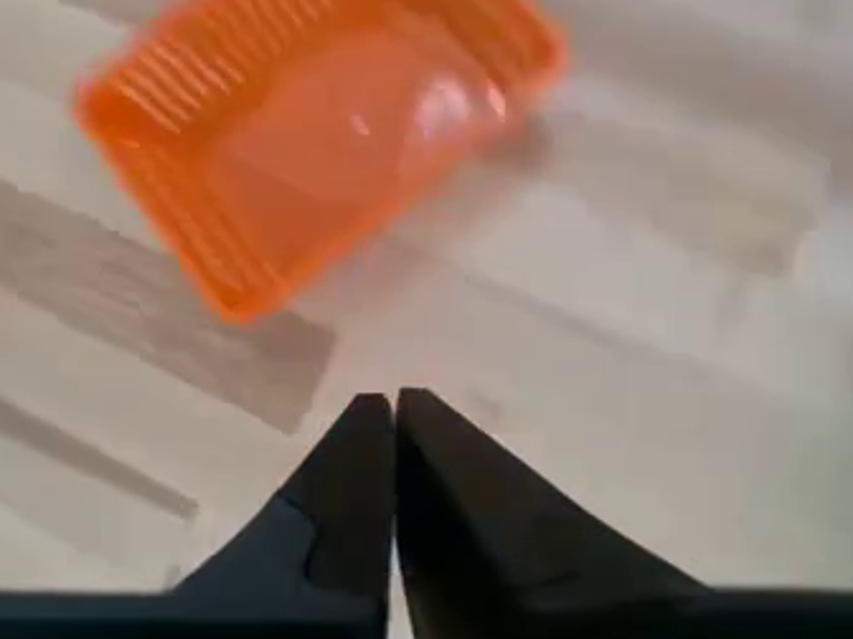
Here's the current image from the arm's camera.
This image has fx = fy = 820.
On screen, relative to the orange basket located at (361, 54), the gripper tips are lower.
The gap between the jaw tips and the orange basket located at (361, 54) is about 10.7 inches.
